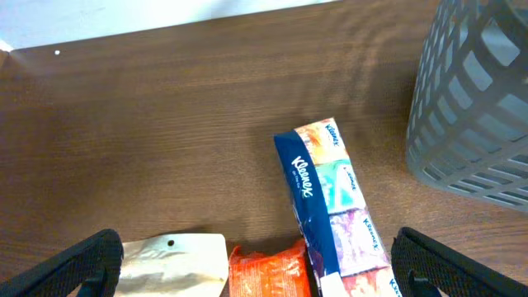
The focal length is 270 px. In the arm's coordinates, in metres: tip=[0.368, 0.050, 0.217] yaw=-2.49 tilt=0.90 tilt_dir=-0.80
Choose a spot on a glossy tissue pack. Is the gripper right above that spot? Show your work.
Glossy tissue pack: pixel (349, 259)
Where the gripper would land: (291, 264)
Error right in the image ≈ 0.053 m
Error up in the image ≈ 0.004 m
Image right, in the arm's axes = (cos(yaw), sin(yaw)) = (cos(-2.49), sin(-2.49)) = (-0.795, -0.606)
Image up, in the arm's axes = (-sin(yaw), cos(yaw)) = (0.606, -0.795)
Move = error right × image right + error up × image up = 0.053 × (-0.795, -0.606) + 0.004 × (0.606, -0.795) = (-0.040, -0.035) m
Goal = tip + move = (0.368, 0.050) + (-0.040, -0.035) = (0.328, 0.015) m
Distance to move = √((-0.040)² + (-0.035)²) = 0.053 m
Lined up (within 0.02 m)? 0.053 ≥ 0.02, so no
